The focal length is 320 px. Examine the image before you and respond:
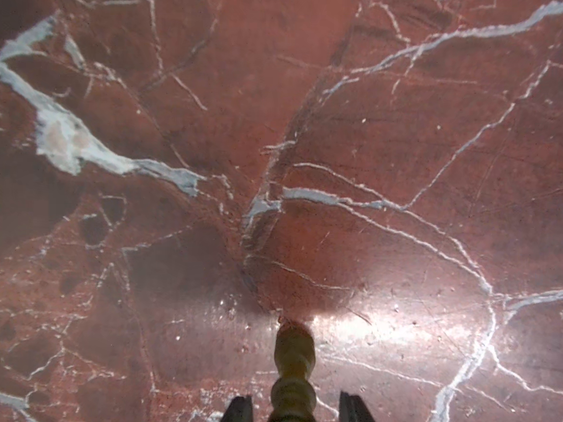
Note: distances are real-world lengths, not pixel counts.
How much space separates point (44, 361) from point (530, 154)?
0.218 m

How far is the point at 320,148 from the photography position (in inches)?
4.88

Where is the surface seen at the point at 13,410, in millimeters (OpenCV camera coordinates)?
(-124, 87, 152)

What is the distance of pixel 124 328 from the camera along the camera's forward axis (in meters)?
0.141

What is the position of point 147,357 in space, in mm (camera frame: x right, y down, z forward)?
(-59, 60, 143)

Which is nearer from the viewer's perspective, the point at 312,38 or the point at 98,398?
the point at 312,38

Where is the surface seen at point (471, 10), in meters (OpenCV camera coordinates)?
(0.066, -0.065, 0.113)

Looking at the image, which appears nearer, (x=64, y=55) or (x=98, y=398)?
(x=64, y=55)

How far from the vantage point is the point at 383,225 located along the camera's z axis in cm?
12.7

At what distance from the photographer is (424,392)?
0.136 meters

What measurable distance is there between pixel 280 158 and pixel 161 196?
0.049 metres

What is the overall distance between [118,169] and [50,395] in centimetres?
10.4

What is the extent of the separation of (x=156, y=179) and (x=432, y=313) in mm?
123

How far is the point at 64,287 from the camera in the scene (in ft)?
0.460

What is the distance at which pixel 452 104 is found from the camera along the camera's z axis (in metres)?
0.118

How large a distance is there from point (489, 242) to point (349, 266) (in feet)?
0.184

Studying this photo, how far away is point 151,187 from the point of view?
131 mm

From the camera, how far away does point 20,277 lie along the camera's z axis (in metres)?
0.141

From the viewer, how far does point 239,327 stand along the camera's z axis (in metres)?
0.138

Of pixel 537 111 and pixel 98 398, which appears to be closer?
pixel 537 111

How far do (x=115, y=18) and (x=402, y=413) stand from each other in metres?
0.188
